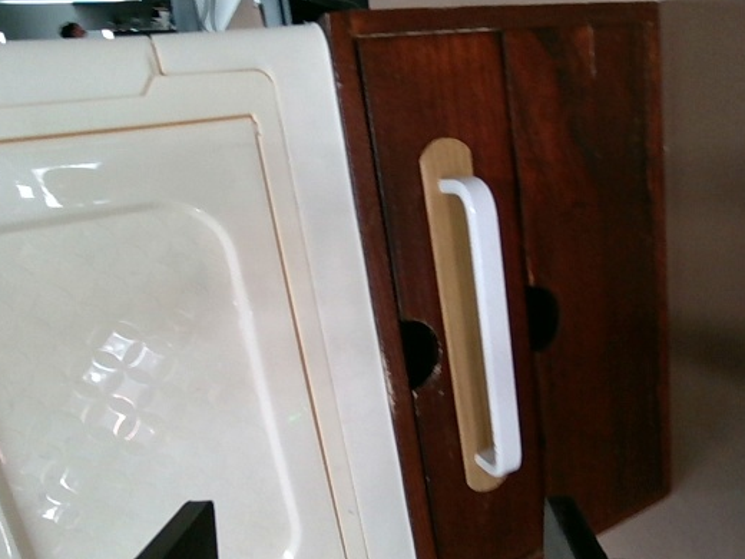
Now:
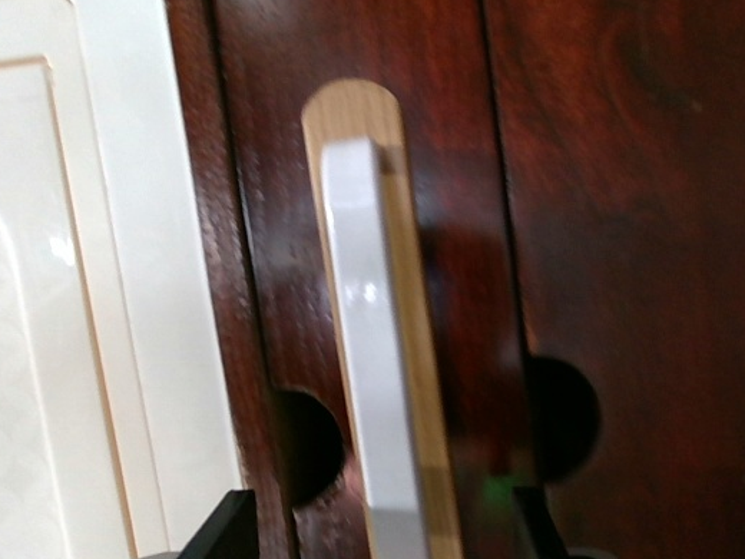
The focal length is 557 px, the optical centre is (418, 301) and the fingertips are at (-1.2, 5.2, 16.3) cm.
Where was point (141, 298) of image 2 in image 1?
[321, 275]
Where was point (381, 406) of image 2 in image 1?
[498, 327]
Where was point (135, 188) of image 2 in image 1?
[318, 205]
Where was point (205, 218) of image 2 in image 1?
[363, 222]
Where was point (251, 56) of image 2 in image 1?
[388, 120]
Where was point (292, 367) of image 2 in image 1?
[412, 306]
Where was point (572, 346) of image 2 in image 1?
[548, 280]
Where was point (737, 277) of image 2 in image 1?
[613, 239]
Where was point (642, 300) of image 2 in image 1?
[577, 253]
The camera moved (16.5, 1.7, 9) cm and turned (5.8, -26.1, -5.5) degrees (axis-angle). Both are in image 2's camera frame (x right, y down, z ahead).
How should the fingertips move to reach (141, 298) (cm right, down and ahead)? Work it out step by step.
Same point in image 1: (321, 275)
Lens distortion: small
Without the rotation = (321, 275) rotated by (-5.8, 26.1, 5.5) degrees = (580, 336)
Parallax in x = 580 - 141 = 439 px
Pixels from centre = 580 - 418 = 162 px
Depth = (focal length * move right - pixels from centre * move ahead) / parallax = (557 * 16.5 - 162 * 9) / 439 = (9190.5 - 1458) / 439 = 7732.5 / 439 = 17.6 cm
Right of the camera = (x - centre x) * depth / focal length = (141 - 418) * 17.6 / 557 = -8.8 cm
Down from the camera = (y - centre y) * depth / focal length = (298 - 301) * 17.6 / 557 = -0.1 cm
Offset = (right, down, depth) - fingertips = (-8.8, -0.1, 17.6) - (-1.2, 5.2, 16.3) = (-7.6, -5.3, 1.3) cm
Between the fingers? no
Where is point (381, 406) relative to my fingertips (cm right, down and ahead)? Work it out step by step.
Same point in image 1: (498, 327)
Lens distortion: small
Without the rotation = (498, 327) rotated by (-5.8, 26.1, 5.5) degrees = (793, 419)
Parallax in x = 793 - 381 = 412 px
Pixels from centre = 793 - 418 = 375 px
Depth = (focal length * move right - pixels from centre * move ahead) / parallax = (557 * 16.5 - 375 * 9) / 412 = (9190.5 - 3375) / 412 = 5815.5 / 412 = 14.1 cm
Right of the camera = (x - centre x) * depth / focal length = (381 - 418) * 14.1 / 557 = -0.9 cm
Down from the camera = (y - centre y) * depth / focal length = (406 - 301) * 14.1 / 557 = 2.7 cm
Offset = (right, down, depth) - fingertips = (-0.9, 2.7, 14.1) - (-1.2, 5.2, 16.3) = (0.3, -2.5, -2.2) cm
Between the fingers? no
